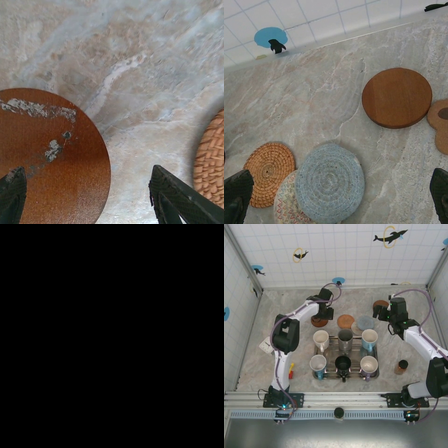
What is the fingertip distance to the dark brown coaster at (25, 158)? 1.7 inches.
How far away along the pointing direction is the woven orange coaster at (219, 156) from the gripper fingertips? 0.9 inches.
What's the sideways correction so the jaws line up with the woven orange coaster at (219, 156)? 3.4 inches right.
